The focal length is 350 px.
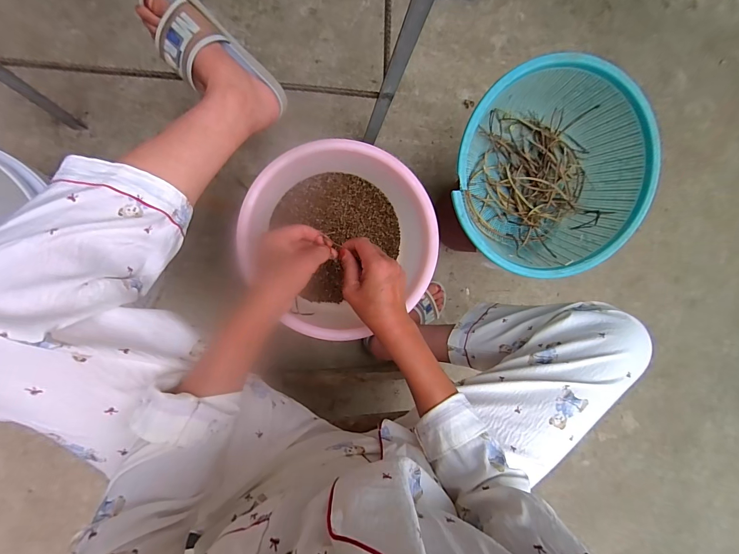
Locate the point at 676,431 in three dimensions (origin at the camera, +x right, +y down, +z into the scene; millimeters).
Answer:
(844, 426, 952)

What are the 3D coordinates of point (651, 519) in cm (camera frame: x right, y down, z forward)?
(74.4, 64.1, 91.6)

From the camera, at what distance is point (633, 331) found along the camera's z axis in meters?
0.490

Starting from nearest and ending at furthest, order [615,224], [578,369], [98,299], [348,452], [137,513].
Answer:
[137,513] < [98,299] < [348,452] < [578,369] < [615,224]

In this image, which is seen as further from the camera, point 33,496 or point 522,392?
point 33,496

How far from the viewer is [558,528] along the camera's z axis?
29.3 cm

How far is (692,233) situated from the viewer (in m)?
0.960

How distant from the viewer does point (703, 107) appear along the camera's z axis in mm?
940

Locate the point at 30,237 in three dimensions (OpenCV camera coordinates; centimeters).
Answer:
(-29.6, -3.5, 30.3)

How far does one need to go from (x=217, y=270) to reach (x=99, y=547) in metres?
0.612

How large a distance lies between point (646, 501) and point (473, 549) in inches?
40.97

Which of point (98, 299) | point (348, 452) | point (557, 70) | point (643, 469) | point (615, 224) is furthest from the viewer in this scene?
point (643, 469)

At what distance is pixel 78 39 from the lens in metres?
0.730

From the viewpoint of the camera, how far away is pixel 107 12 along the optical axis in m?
0.730

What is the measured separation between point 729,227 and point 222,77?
129.1 centimetres

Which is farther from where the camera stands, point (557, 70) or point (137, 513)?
point (557, 70)

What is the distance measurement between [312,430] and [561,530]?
29.3 cm

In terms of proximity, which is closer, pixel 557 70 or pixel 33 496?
pixel 557 70

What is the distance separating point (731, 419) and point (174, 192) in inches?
55.89

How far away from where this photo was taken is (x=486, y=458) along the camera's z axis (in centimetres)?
37.0

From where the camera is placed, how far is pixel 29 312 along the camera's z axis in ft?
0.929

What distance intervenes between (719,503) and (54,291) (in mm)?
1488

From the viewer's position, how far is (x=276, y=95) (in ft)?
1.873
